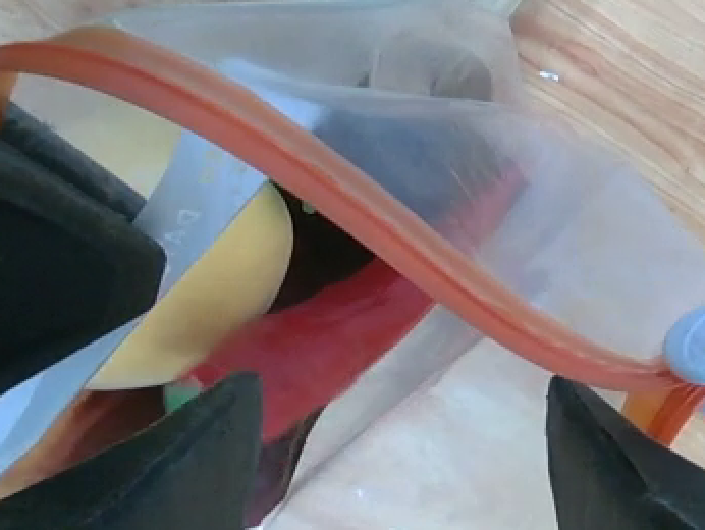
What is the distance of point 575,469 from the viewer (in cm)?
12.0

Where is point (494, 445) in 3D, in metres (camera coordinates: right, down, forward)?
(0.066, 0.083, 0.359)

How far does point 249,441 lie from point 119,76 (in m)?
0.072

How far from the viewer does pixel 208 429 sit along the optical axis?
0.120 meters

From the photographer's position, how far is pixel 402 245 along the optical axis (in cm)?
10.4

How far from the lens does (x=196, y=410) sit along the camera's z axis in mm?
126

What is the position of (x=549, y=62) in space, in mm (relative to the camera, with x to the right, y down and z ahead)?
(90, -92, 355)

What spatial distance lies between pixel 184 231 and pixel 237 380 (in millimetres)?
29

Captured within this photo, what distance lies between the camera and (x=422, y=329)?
1.165 ft

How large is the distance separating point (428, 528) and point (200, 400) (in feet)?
0.833

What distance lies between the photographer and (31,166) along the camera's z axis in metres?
0.094

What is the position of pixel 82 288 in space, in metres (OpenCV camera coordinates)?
(-0.036, 0.003, 0.111)

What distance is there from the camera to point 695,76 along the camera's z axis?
1.187 ft

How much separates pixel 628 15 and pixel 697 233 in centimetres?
10.7

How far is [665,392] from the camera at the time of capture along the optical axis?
0.116 metres

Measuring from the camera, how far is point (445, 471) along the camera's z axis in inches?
14.07

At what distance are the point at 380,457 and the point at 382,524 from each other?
31mm
